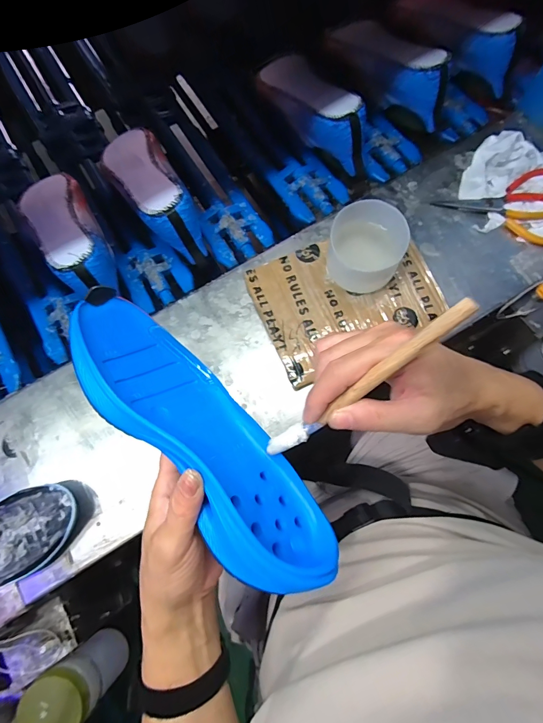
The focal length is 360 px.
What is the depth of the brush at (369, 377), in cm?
24.4
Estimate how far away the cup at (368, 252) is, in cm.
45.3
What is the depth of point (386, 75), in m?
0.528
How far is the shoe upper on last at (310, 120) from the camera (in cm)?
55.2
